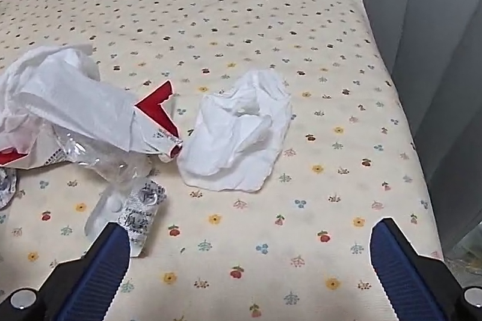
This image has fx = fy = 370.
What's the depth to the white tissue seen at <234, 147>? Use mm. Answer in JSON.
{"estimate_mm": 243}
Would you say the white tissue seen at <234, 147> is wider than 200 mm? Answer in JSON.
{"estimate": false}
